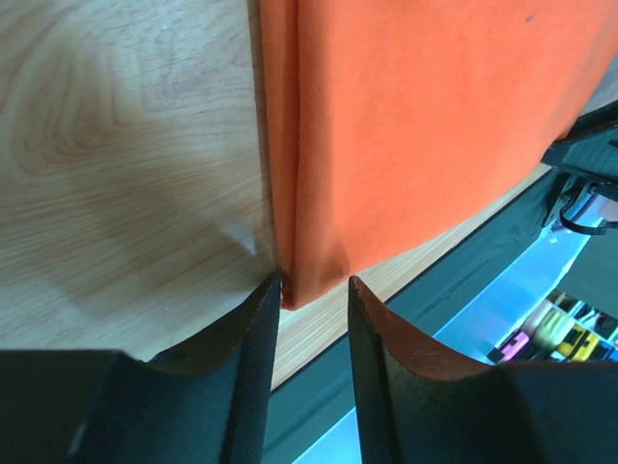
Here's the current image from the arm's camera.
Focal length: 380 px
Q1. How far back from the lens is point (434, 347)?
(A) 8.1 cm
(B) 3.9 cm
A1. (A) 8.1 cm

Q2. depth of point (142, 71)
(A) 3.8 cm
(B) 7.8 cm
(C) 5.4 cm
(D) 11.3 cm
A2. (B) 7.8 cm

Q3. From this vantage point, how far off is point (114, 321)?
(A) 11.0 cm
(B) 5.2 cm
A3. (A) 11.0 cm

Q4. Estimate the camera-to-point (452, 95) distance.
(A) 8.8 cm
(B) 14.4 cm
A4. (B) 14.4 cm

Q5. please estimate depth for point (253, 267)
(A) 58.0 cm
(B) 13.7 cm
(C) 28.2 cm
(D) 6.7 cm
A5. (B) 13.7 cm

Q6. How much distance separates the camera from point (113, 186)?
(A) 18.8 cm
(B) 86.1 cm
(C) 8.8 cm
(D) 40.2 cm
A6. (C) 8.8 cm

